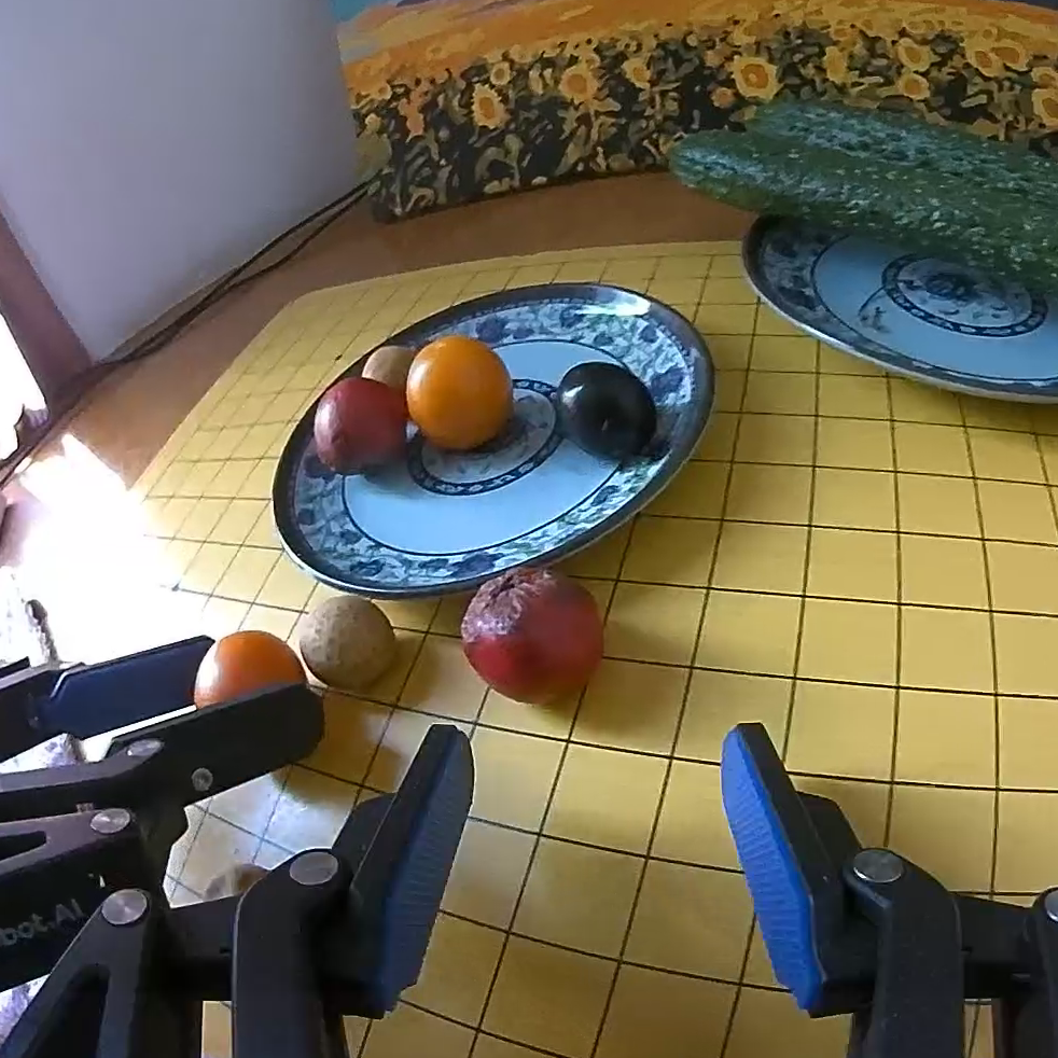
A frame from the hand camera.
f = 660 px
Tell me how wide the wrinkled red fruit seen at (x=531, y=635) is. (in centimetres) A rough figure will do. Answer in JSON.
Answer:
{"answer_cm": 3}
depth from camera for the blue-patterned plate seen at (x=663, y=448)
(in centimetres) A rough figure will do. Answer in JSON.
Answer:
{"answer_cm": 18}
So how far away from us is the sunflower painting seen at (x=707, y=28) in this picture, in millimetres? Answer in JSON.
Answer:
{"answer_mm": 300}
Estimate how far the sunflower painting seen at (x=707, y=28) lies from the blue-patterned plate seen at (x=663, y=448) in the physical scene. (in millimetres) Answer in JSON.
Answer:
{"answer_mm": 322}
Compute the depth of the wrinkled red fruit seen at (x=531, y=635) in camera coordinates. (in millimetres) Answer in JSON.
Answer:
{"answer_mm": 132}
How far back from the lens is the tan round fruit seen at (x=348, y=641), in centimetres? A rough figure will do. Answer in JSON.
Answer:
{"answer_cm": 15}
